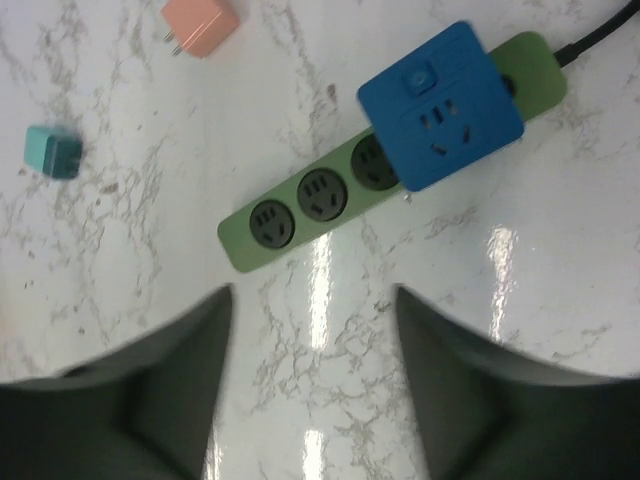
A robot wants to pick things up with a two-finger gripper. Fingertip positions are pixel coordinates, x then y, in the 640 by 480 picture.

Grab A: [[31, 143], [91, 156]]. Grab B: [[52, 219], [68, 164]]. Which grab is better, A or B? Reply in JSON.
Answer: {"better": "A", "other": "finger_hits_object"}

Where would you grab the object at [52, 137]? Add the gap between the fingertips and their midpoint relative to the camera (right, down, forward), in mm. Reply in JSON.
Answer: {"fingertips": [[43, 179], [78, 121]], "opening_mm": 80, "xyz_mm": [-257, -89, 384]}

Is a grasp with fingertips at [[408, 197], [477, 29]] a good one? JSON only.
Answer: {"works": true}

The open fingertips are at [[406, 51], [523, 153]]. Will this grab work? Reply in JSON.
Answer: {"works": true}

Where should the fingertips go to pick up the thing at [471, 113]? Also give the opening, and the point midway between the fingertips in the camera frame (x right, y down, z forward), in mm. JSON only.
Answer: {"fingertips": [[372, 157], [517, 73]], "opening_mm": 81, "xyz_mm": [64, -64, 204]}

